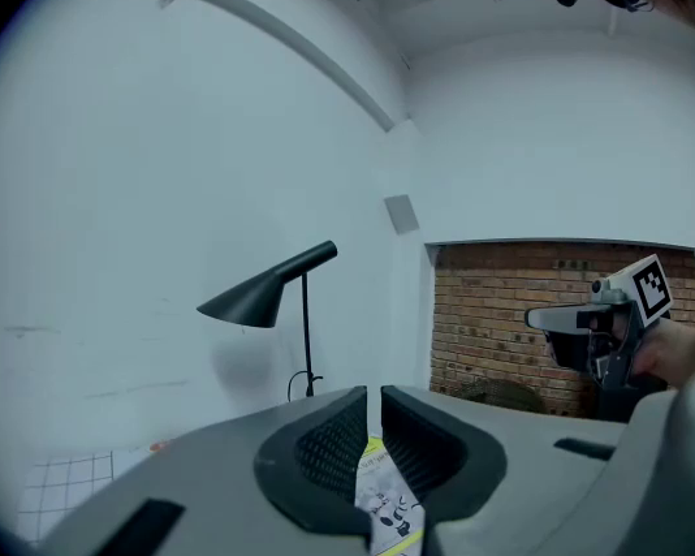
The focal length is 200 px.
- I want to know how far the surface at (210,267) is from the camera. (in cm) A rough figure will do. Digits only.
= 47
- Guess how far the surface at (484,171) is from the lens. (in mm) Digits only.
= 855
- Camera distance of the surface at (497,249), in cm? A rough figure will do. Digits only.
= 93
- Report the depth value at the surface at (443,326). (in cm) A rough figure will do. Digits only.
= 113
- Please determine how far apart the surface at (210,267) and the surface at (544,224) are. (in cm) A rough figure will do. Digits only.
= 133
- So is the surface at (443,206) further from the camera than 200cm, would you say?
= no
